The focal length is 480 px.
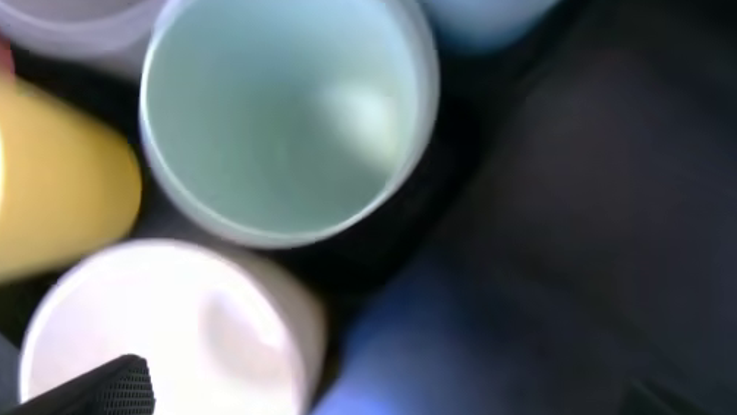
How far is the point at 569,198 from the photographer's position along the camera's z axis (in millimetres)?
189

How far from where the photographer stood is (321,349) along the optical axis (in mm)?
194

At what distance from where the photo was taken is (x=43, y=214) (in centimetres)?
14.0

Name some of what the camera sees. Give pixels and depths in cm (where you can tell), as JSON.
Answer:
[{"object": "pale green cup", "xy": [287, 96]}, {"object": "cream cup", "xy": [167, 352], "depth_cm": 17.2}]

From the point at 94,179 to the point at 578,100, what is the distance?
0.180 m

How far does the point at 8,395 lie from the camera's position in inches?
8.38

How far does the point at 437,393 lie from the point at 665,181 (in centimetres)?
12.5

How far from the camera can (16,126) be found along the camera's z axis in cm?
12.3

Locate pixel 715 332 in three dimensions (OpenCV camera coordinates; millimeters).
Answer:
(139, 50, 184)

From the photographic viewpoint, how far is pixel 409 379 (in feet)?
0.643

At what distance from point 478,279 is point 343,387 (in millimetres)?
72

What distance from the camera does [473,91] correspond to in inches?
7.58

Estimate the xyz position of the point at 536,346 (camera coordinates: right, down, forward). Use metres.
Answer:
(0.069, 0.057, 0.191)

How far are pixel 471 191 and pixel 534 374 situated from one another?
79 millimetres

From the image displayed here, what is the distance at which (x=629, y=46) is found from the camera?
187 mm
